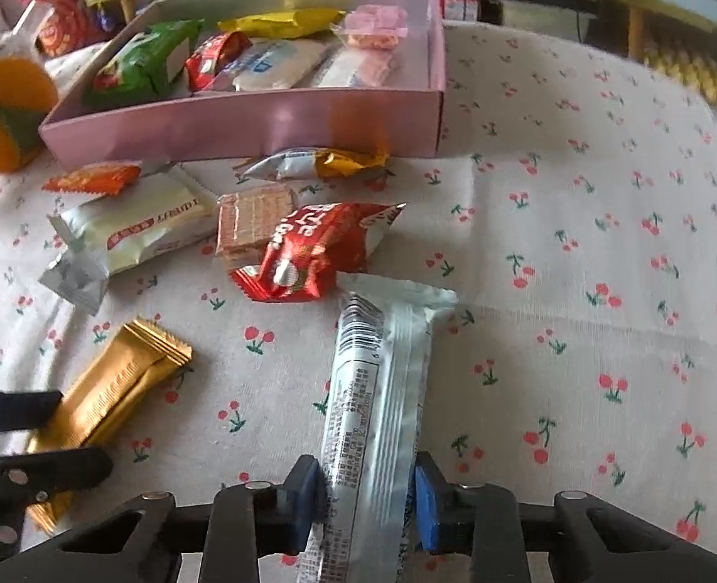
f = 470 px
(1) Say the depth of the orange sachet @ 92,178. I need it in millimetres. Digits only.
Solution: 213
(2) The pink box @ 252,120 vs the point at 193,475: is the first one nearer the camera?
Solution: No
(3) Estimate the distance between the camera and the cream packet @ 145,230. I need it in millimetres. Digits only.
Solution: 210
(4) What's the camera depth reading for the wafer pack @ 252,217 (millimetres)? Digits only.
Solution: 211
(5) Looking at this photo, what's the depth of the red packet @ 315,255 (millimetres)? Digits only.
Solution: 179
(6) What distance is the silver bar @ 378,403 from the camera at (millimetres)? Digits only.
Solution: 133
(7) distance from camera to the point at 41,479 (millimetres)? Digits only.
Solution: 126
